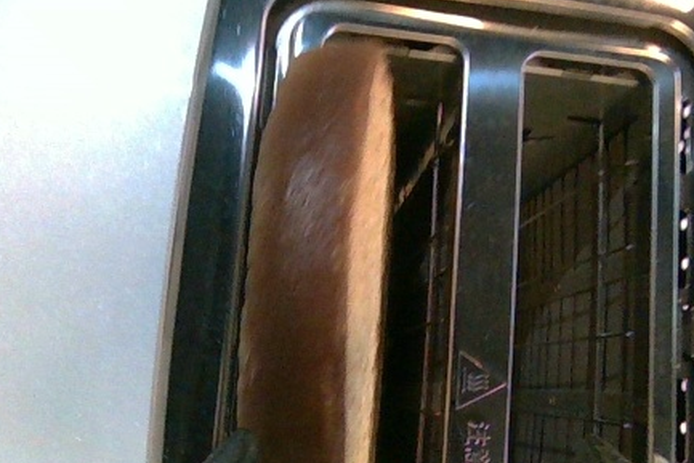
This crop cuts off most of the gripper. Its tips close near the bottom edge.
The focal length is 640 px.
Query: left or right for the toaster @ column 488, row 401
Reply in plain English.
Result: Right.
Query: left or right for the bread @ column 316, row 297
Reply in plain English.
Result: Left.
Query: Looking through the wrist camera, do I go up or down to face the bread @ column 316, row 297 head-on? Reply in plain English.
Result: Move up in the image.
Query: How far off is the toaster @ column 488, row 401 from whoever took this picture? Reply in plain English.
Result: The camera is 15.7 cm from the toaster @ column 488, row 401.
Query: How far must the end effector move forward until its tips are level with the bread @ column 316, row 297? Reply in plain English.
Result: 2.4 cm from the fingertips.
